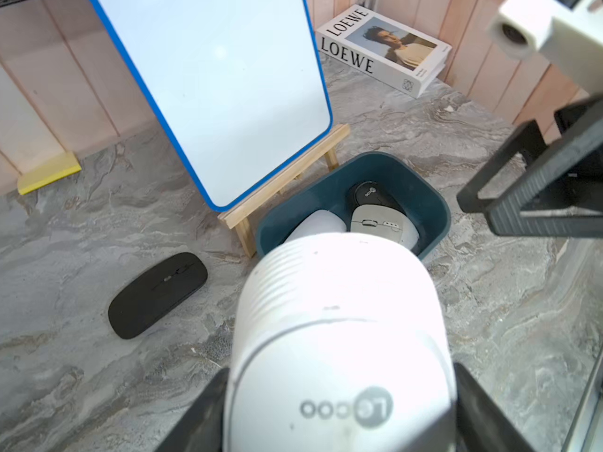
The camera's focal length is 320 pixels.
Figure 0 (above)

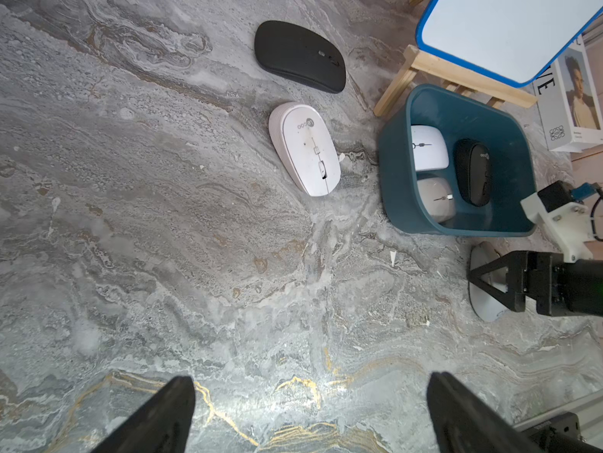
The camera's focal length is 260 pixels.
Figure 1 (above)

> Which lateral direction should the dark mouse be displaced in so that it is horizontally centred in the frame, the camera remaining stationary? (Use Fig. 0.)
right
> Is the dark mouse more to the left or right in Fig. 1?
right
